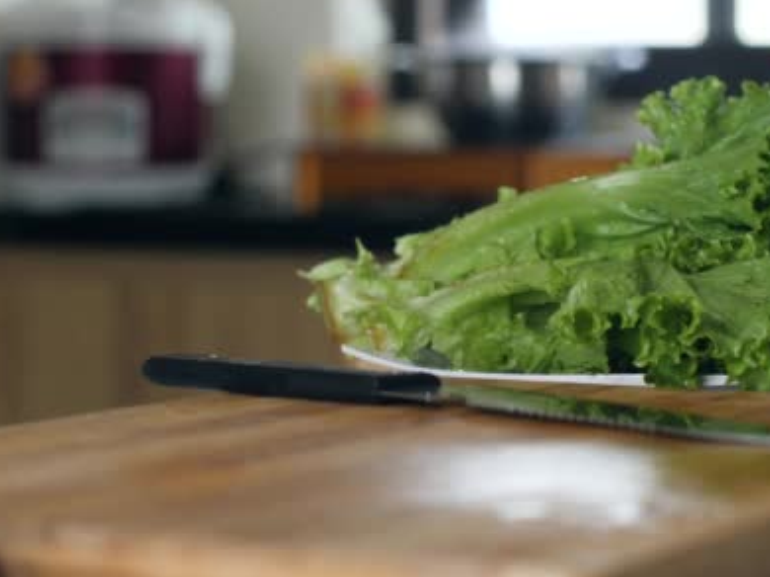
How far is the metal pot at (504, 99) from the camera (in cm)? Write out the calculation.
Edge pixels: (423, 93), (590, 93)
True span ≈ 27.2 cm
Span in pixels = 590 - 423 = 167 px
Focal length ≈ 2160 px
Depth = focal length * true span / span in pixels = 2160 * 27.2 / 167 = 351.8 cm
